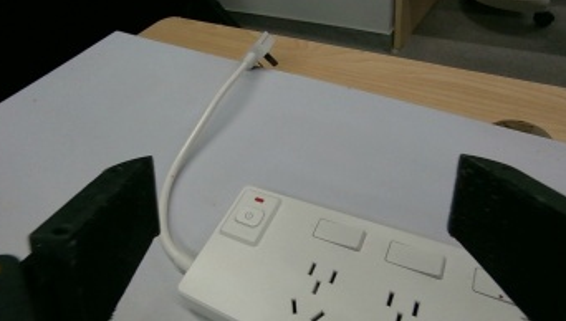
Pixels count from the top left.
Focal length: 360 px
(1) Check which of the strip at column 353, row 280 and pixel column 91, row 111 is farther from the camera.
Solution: Pixel column 91, row 111, by depth.
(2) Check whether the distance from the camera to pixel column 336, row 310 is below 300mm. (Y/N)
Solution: Y
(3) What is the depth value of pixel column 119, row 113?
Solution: Roughly 392mm.
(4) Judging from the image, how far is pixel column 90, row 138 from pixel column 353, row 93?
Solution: Around 273mm, point to point.
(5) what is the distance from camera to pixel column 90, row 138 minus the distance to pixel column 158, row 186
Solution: By about 63mm.
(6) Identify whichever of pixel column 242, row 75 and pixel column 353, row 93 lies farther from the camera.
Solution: My answer is pixel column 242, row 75.
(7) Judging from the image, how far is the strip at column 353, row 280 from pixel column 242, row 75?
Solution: Best guess: 273mm.
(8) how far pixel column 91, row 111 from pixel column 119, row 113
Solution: Estimated: 40mm.
